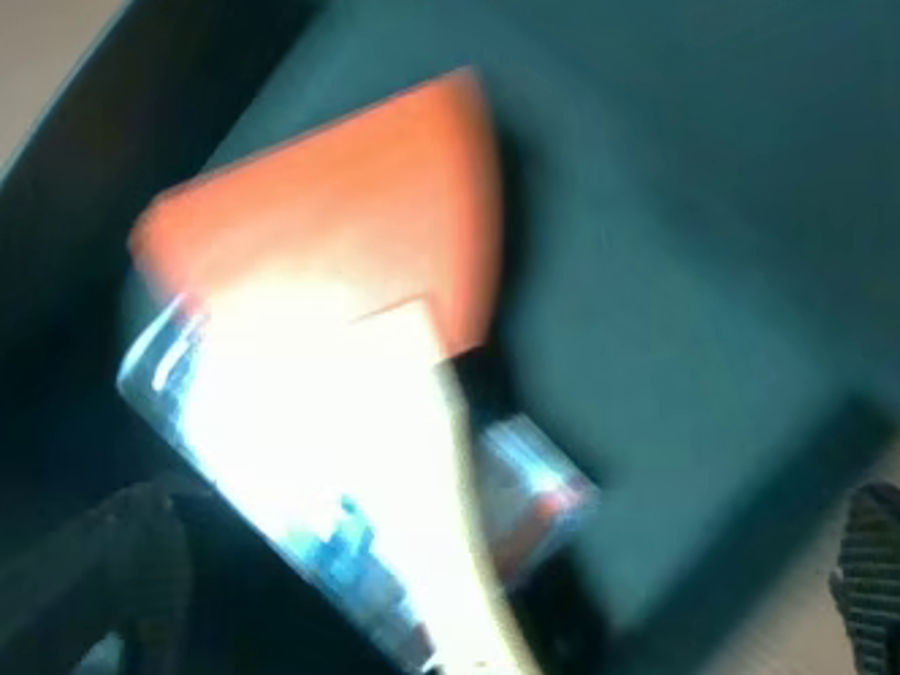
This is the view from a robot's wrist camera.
L/R offset to the orange scraper = 5.4 cm to the left.
TCP to the orange scraper along tool axis = 15.2 cm.
